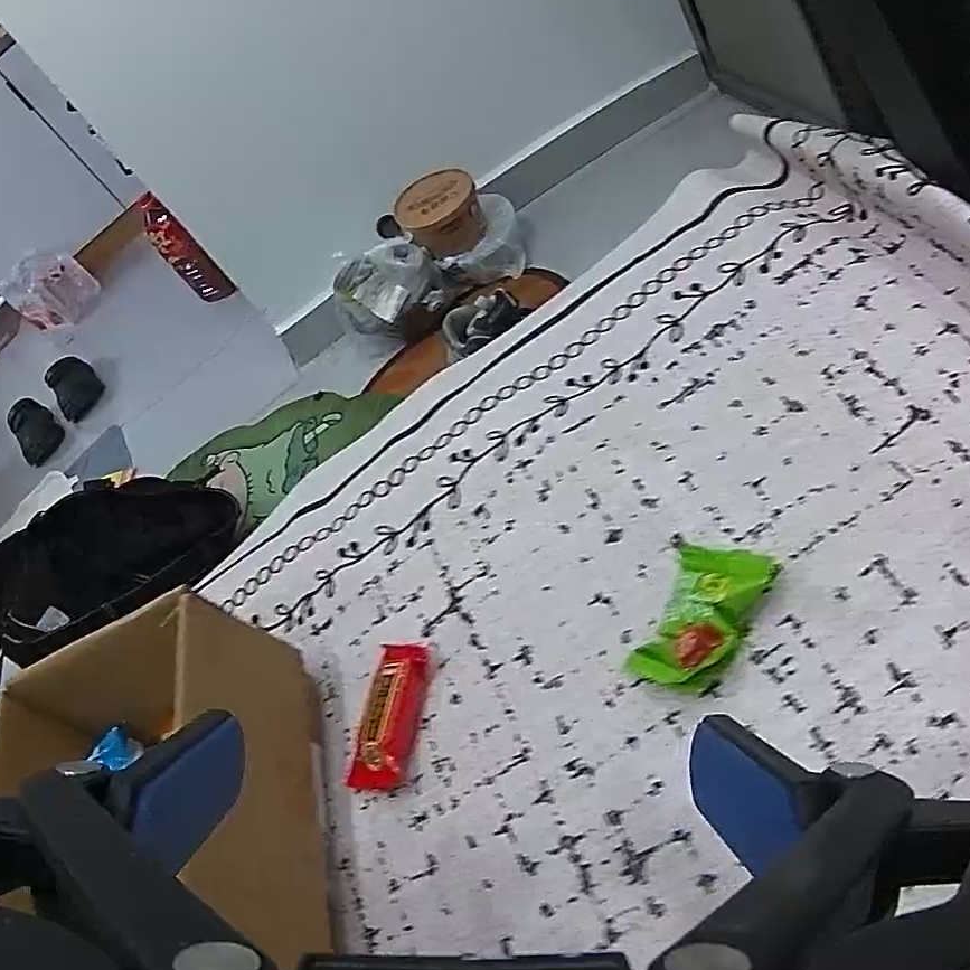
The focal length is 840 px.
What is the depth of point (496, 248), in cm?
123.6
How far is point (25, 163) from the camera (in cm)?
201.3
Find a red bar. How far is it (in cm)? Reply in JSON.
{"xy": [392, 732], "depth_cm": 35.7}
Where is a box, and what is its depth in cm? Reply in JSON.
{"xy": [241, 681], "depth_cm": 34.7}
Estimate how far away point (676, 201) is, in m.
0.457
